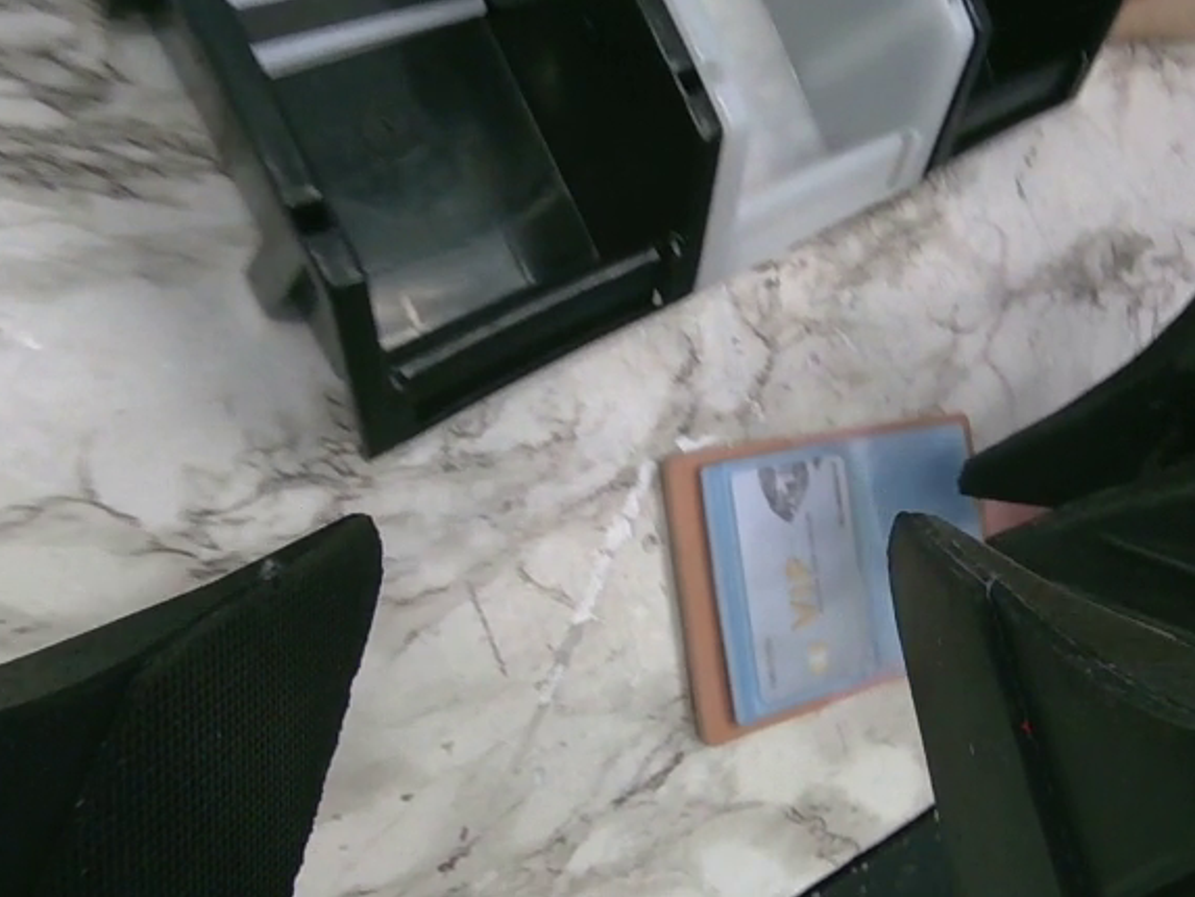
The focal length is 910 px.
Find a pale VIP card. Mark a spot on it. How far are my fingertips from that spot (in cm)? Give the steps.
Where the fingertips would meet: at (633, 533), depth: about 14.9 cm
Pale VIP card: at (808, 595), depth: about 34.3 cm
Forward = object depth - fingertip depth = 34.3 - 14.9 = 19.4 cm
Right of the fingertips: about 5.6 cm
Down from the fingertips: about 4.8 cm
Straight-line distance = sqrt(forward^2 + right^2 + down^2) = sqrt(19.4^2 + 5.6^2 + 4.8^2) = 20.8 cm
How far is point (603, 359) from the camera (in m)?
0.318
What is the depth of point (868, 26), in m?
0.328
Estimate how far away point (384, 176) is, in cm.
28.2
